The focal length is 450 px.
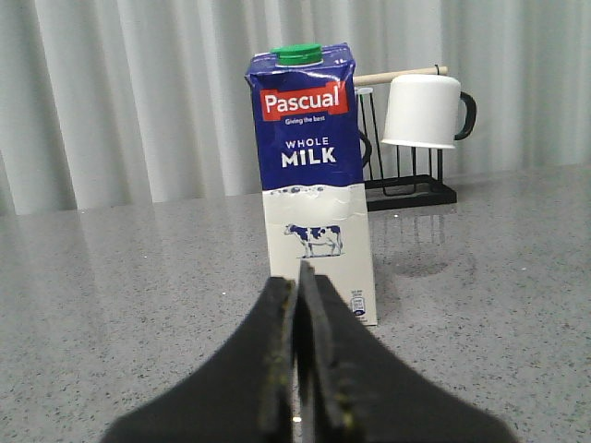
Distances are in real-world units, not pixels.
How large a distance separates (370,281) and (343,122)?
11.5 cm

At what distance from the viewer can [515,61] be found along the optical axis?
732mm

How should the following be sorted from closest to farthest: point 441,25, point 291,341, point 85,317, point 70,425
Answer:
1. point 291,341
2. point 70,425
3. point 85,317
4. point 441,25

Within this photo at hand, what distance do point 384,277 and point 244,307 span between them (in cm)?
12.9

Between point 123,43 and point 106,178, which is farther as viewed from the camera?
point 106,178

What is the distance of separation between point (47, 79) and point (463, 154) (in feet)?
2.382

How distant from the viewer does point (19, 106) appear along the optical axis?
0.769 metres

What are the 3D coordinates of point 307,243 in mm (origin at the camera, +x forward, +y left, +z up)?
(312, -8, -29)

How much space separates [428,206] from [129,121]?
51.9 centimetres

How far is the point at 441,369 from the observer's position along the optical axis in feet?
0.913

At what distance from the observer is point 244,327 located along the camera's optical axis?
88 millimetres

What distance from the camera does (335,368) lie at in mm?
72

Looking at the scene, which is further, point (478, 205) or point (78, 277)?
point (478, 205)

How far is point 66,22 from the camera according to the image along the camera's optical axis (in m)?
0.736

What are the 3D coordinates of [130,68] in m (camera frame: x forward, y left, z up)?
(0.747, 0.271, 0.217)

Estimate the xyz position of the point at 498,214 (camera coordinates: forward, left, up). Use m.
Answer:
(0.552, -0.245, -0.017)

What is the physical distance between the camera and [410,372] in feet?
0.237

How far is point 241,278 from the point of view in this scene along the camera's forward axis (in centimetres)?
44.3

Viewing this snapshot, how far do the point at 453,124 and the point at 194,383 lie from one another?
564mm

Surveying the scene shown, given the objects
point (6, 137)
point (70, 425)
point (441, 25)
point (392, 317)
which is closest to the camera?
point (70, 425)

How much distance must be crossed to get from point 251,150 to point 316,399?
0.728 metres

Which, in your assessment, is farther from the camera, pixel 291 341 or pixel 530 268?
pixel 530 268

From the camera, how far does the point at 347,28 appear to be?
71.7 cm
